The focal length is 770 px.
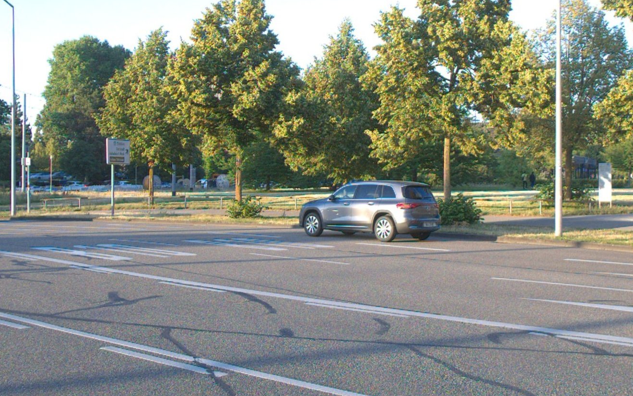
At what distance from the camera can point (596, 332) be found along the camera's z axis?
839cm

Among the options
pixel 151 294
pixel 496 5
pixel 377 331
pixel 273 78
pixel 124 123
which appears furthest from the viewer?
pixel 124 123

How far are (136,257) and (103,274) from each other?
9.79 feet

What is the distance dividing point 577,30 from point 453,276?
21739 millimetres

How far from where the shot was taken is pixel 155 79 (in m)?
43.6

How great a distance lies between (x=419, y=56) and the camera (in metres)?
27.0

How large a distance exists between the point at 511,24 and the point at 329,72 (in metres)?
14.8

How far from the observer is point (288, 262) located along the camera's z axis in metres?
15.4

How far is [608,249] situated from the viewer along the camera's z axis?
64.6 ft

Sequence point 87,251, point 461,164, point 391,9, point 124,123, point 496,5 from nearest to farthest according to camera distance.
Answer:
point 87,251 → point 391,9 → point 496,5 → point 124,123 → point 461,164

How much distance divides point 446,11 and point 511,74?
3.27m

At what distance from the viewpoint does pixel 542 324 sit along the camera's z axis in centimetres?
880

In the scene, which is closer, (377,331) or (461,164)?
(377,331)

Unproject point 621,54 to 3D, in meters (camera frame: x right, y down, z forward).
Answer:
(12.43, -5.57, 31.74)

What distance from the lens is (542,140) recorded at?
32388 millimetres

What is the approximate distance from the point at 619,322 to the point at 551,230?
53.6 feet

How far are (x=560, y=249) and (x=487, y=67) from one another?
26.7 ft

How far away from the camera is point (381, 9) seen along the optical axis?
25.4 metres

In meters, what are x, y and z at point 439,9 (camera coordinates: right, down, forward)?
(4.46, -6.52, 28.05)

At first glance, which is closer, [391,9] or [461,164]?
[391,9]

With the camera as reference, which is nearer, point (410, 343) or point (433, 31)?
point (410, 343)

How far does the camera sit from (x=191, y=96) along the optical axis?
3128 cm

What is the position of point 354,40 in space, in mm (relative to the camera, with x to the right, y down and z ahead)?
(2003, -7915, 40610)
